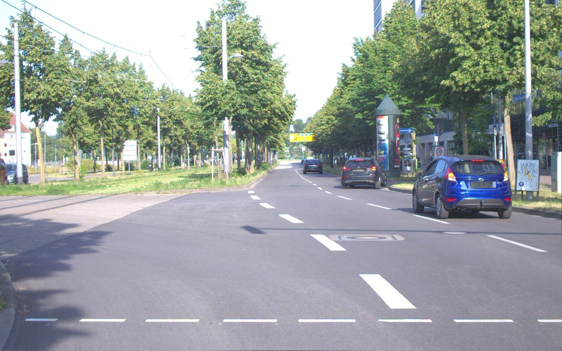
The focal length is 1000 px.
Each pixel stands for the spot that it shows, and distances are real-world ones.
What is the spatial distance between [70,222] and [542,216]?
1104 cm

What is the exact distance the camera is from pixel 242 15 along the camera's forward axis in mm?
59839

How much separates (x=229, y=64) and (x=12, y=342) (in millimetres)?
51944

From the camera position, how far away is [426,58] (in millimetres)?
47976

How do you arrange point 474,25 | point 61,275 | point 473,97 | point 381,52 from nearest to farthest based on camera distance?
point 61,275
point 474,25
point 473,97
point 381,52

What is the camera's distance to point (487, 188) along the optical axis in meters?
21.8

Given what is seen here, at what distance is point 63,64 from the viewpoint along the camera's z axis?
5852 centimetres

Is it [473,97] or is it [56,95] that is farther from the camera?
[56,95]

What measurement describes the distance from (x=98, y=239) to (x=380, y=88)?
51292 millimetres

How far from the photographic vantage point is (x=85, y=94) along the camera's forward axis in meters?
70.1

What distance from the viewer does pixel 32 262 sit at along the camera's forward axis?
1372 centimetres

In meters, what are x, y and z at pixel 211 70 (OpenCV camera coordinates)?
(-3.92, -5.87, 58.20)

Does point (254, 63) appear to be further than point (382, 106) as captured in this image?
No

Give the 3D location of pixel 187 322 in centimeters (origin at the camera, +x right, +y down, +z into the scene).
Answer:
(-83, 135, 906)

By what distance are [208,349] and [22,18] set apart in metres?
54.0

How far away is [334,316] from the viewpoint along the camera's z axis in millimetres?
9413

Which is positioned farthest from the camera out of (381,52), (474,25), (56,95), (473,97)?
(381,52)

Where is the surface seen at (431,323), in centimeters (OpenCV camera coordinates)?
(136, 134, 894)

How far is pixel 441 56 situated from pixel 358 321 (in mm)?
32274

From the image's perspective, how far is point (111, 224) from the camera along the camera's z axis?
20904 millimetres

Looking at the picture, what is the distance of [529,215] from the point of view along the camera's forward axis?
23.7 metres

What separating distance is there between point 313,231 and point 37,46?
4195 centimetres

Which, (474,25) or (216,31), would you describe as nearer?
(474,25)
